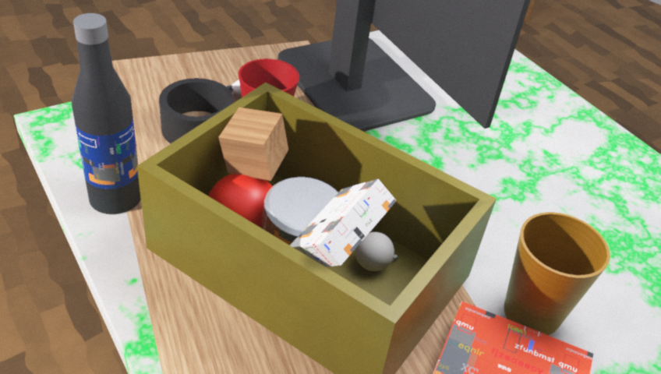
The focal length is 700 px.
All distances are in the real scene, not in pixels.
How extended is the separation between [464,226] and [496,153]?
1.033 ft

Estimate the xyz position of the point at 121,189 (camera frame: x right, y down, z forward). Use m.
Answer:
(-0.233, 0.003, 0.782)

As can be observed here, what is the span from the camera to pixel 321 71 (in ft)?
3.440

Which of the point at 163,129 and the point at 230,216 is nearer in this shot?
the point at 230,216

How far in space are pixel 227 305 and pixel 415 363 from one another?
0.200 metres

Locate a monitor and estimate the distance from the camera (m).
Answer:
(430, 39), 0.847 m

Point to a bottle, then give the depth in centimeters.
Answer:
(104, 122), 71.5 centimeters

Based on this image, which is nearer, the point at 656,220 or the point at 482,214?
the point at 482,214

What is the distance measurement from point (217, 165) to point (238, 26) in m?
1.771

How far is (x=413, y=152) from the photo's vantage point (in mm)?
943

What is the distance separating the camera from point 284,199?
708 millimetres

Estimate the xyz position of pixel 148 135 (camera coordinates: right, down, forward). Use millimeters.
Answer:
(-237, -67, 912)

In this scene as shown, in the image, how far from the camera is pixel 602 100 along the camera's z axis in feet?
7.674

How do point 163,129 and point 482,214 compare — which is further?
point 163,129

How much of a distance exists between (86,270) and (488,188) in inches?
19.59

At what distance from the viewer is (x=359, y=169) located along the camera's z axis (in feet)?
2.566

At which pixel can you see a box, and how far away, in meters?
[344, 223], 0.619 meters

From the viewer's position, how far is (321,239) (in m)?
0.610

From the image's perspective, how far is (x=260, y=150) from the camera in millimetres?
716

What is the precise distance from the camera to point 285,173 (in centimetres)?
86.2
